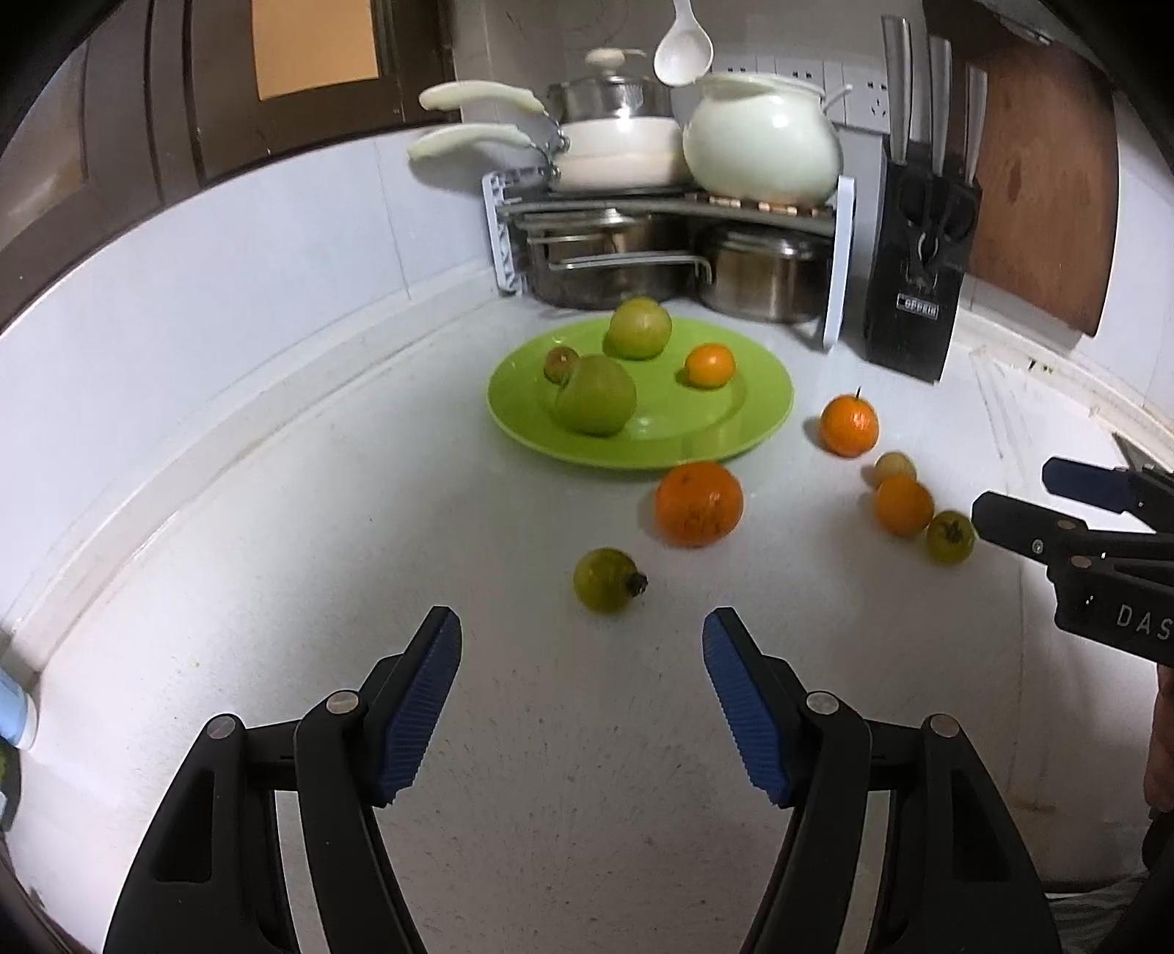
* **distance the green plate at (756, 412) to the pot rack at (660, 205):** 23.5 cm
* **closer: the green plate or the small green fruit:** the small green fruit
* **true width of the small green fruit:** 2.8 cm
* **the pot rack z distance from camera:** 35.4 cm
